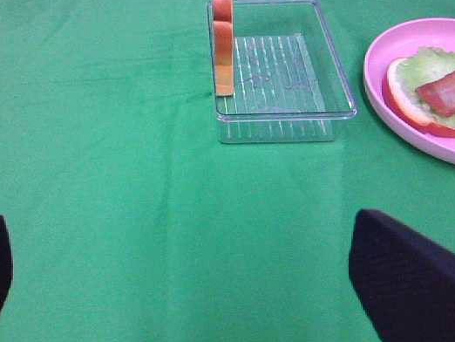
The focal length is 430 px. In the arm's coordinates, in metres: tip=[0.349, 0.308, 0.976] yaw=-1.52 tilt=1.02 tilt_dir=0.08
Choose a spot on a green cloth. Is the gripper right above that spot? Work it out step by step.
Green cloth: at (165, 240)
Going straight down, the gripper lands: below the image
Error right in the image ≈ -0.015 m
Error up in the image ≈ 0.106 m
Image right, in the arm's axes = (cos(yaw), sin(yaw)) = (cos(-1.52), sin(-1.52)) = (0.051, -0.999)
Image up, in the arm's axes = (-sin(yaw), cos(yaw)) = (0.999, 0.051)
Move = error right × image right + error up × image up = -0.015 × (0.051, -0.999) + 0.106 × (0.999, 0.051) = (0.105, 0.020) m
Goal = tip + move = (0.349, 0.308) + (0.105, 0.020) = (0.454, 0.328) m
Distance to move = √(0.105² + 0.020²) = 0.107 m
Lined up (within 0.02 m)? 0.107 ≥ 0.02, so no
